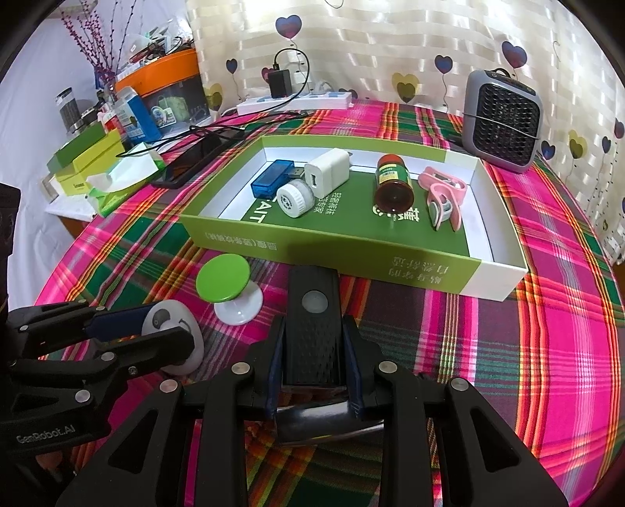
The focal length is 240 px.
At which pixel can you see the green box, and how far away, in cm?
(351,254), 13.5 cm

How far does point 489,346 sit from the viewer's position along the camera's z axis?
108 mm

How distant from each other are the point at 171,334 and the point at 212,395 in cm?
5.4

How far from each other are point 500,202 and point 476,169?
0.070m

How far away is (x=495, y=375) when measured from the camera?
9.6 cm

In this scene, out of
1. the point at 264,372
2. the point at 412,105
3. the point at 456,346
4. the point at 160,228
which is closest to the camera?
the point at 264,372

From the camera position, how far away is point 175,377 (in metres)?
0.117

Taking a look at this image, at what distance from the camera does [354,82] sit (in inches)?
17.01

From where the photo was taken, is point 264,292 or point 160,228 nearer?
point 264,292

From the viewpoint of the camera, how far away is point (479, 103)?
0.632ft

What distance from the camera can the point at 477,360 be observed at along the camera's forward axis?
10.5cm

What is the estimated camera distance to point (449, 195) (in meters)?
0.173

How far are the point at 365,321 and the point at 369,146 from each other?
175 mm

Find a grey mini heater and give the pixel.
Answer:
[504, 121]

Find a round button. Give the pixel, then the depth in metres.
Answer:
(315, 302), 0.114 metres

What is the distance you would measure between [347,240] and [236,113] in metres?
0.546

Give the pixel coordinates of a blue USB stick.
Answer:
[272, 179]

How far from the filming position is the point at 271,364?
0.269ft

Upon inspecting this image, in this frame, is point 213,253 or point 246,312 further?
point 213,253

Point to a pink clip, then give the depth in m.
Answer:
(444, 196), 0.175 m

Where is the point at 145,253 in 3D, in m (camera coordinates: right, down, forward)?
(-0.159, -0.008, 0.192)

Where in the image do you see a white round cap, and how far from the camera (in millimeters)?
[295,199], 173 millimeters

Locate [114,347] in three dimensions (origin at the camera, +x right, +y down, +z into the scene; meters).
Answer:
(-0.088, 0.038, 0.076)
